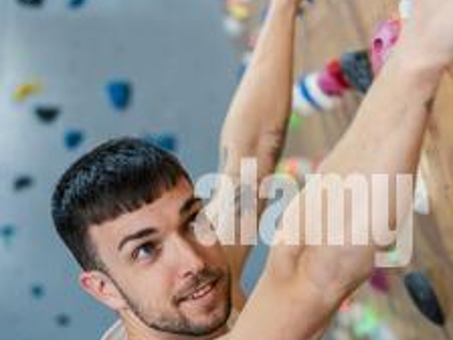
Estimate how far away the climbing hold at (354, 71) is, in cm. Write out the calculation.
Opposite edges: (361, 49), (361, 94)
Physical size ≈ 5.5 cm
Apparent size = 94 - 49 = 45 px
Focal length ≈ 1090 px
Distance = focal length * physical size / apparent size = 1090 * 5.5 / 45 = 133.2 cm
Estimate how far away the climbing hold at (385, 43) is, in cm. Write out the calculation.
Opposite edges: (399, 19), (372, 69)
Physical size ≈ 5.7 cm
Apparent size = sqrt((399 - 372)^2 + (69 - 19)^2) = 57 px
Distance = focal length * physical size / apparent size = 1090 * 5.7 / 57 = 109.0 cm
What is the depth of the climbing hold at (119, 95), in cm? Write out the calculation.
Opposite edges: (119, 79), (119, 110)
Physical size ≈ 6.8 cm
Apparent size = 110 - 79 = 31 px
Distance = focal length * physical size / apparent size = 1090 * 6.8 / 31 = 239.1 cm
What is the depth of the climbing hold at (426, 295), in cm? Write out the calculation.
Opposite edges: (411, 270), (438, 326)
Physical size ≈ 8.0 cm
Apparent size = sqrt((438 - 411)^2 + (326 - 270)^2) = 62 px
Distance = focal length * physical size / apparent size = 1090 * 8.0 / 62 = 140.6 cm
